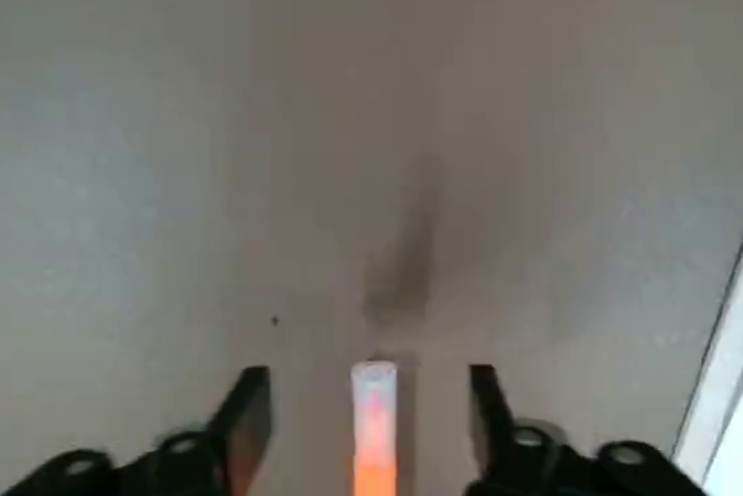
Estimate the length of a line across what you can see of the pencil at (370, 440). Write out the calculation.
Actual size ≈ 1.5 cm
Endpoints: (354, 440), (396, 440)
Size in pixels = 396 − 354 = 42 px
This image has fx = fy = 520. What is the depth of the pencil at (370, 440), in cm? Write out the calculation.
Distance from the camera = focal length × actual size ÷ size in pixels = 520 × 1.5 ÷ 42 = 18.6 cm
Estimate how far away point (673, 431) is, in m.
0.188
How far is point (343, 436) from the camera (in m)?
0.197
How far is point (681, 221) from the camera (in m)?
0.168
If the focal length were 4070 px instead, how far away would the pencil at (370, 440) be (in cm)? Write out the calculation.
Distance from the camera = focal length × actual size ÷ size in pixels = 4070 × 1.5 ÷ 42 = 145.4 cm
